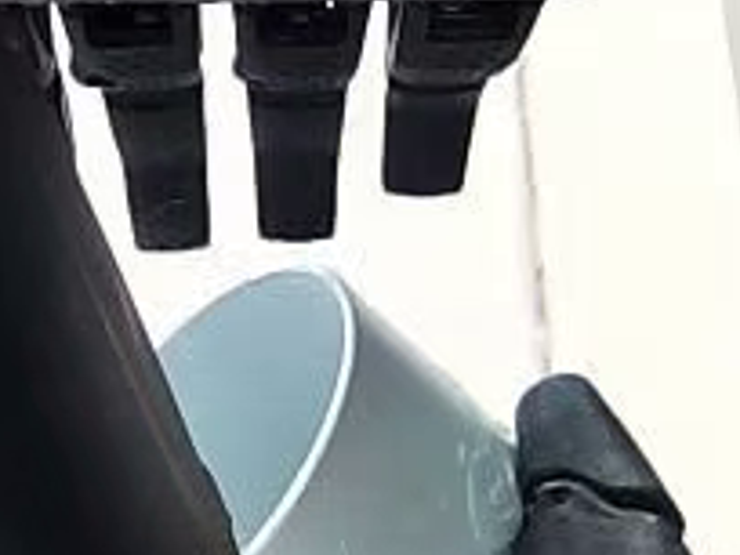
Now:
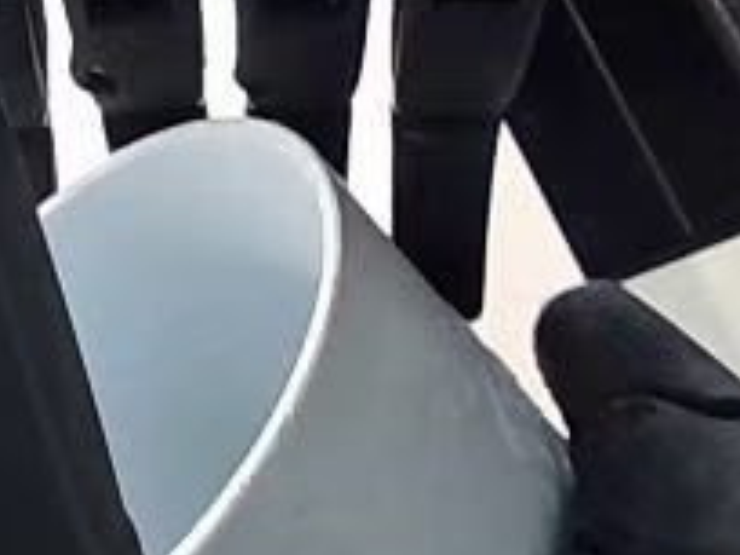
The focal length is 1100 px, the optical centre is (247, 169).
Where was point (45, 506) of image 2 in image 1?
on the gripper
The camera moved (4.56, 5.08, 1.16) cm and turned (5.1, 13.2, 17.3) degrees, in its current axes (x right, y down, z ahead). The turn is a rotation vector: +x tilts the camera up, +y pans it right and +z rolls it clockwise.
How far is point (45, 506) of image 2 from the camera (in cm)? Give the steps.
Match in image 1: it moves with the camera, so can't triangulate
Depth by eye ~ 6.8 cm
